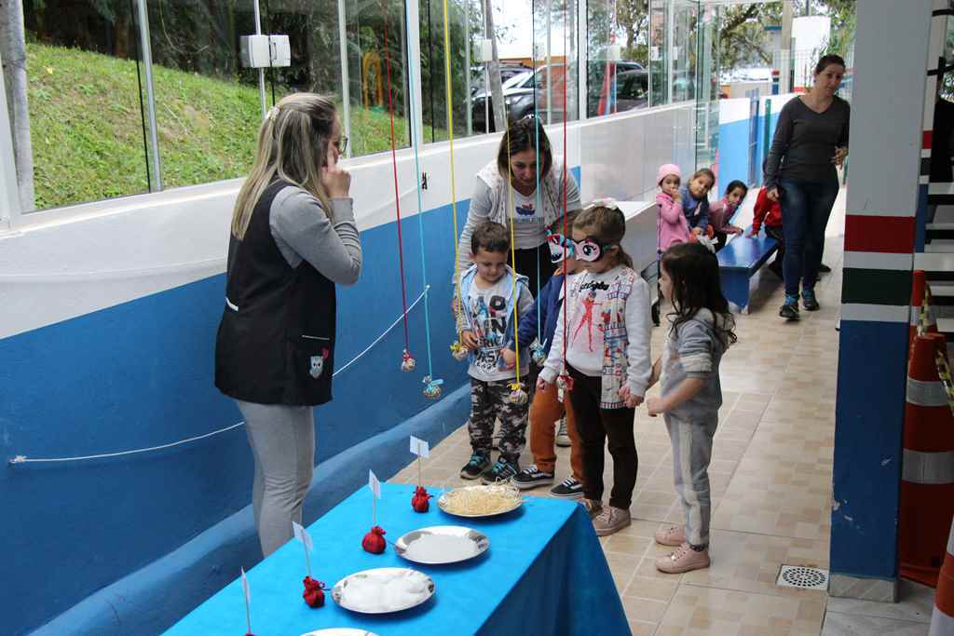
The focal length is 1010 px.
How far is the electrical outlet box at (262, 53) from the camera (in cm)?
423.0
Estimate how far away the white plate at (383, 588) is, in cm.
238.1
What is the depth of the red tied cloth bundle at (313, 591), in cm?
233.2
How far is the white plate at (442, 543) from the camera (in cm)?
263.7
